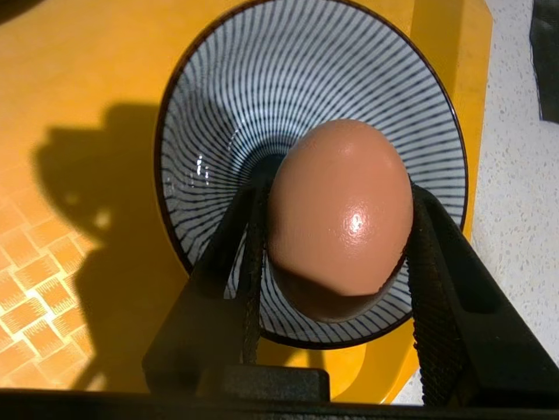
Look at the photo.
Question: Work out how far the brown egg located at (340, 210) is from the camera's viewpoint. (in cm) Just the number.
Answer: 10.1

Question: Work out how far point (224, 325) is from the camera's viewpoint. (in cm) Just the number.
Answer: 7.8

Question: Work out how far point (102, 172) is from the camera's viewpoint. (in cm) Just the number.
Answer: 14.8

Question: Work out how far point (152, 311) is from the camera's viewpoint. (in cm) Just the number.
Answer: 15.1

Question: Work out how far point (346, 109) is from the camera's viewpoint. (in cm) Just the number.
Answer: 15.9

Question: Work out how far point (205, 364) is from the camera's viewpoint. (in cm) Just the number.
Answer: 6.9

